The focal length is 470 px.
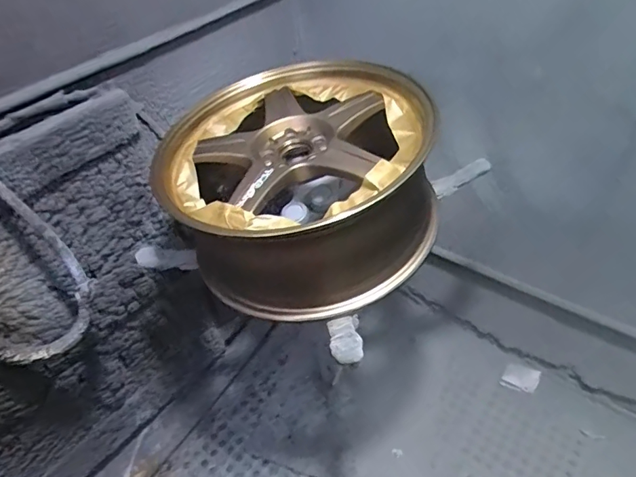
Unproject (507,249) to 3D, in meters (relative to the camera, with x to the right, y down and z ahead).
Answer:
(0.530, 0.031, 1.318)

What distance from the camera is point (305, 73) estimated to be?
1.015 m

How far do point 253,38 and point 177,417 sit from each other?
114.4 centimetres

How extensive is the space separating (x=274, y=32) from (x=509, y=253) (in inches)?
34.62

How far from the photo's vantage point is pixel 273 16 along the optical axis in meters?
1.227

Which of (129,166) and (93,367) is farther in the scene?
(93,367)

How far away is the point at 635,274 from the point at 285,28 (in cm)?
108.7

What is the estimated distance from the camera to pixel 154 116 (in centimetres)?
107.0

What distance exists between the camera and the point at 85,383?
1.142 metres

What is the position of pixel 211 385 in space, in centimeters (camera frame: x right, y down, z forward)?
(-34.5, 47.7, 152.5)

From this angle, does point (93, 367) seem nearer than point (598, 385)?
Yes

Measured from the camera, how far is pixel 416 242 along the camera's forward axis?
87.7 cm

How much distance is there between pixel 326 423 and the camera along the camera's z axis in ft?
4.818

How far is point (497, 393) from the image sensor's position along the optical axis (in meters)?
1.529

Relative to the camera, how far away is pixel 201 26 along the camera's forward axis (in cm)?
108.8

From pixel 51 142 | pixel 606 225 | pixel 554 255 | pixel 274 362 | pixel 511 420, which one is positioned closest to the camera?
pixel 51 142

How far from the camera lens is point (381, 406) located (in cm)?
150.8

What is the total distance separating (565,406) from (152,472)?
1.256 meters

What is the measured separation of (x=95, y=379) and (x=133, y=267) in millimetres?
309

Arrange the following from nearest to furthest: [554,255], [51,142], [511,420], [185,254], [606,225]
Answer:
[51,142] < [185,254] < [606,225] < [554,255] < [511,420]

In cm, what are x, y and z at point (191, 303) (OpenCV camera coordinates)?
(-37.9, 19.4, 141.2)

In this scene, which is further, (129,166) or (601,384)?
(601,384)

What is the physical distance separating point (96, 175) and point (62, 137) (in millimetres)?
114
